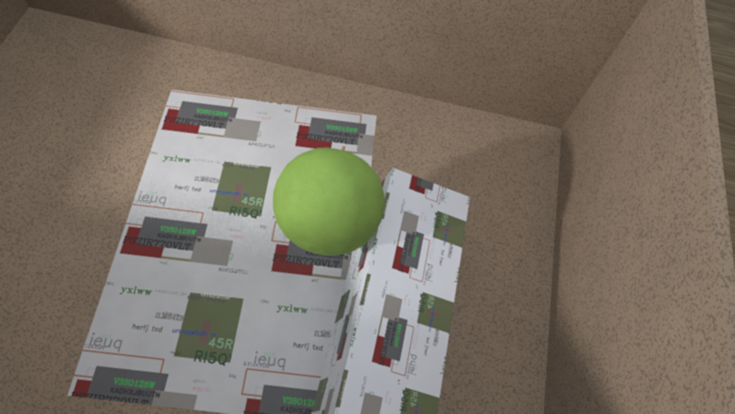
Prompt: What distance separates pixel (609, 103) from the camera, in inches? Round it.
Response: 17 inches

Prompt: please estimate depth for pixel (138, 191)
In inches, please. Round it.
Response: 19 inches

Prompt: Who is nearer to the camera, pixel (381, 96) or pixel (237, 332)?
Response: Pixel (237, 332)

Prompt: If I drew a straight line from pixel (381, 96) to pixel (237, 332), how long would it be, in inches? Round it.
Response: 11 inches

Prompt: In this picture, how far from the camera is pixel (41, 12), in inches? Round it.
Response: 23 inches

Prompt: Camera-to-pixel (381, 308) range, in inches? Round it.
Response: 15 inches

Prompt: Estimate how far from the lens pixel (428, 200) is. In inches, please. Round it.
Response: 17 inches

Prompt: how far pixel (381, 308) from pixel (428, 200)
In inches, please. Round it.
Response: 4 inches

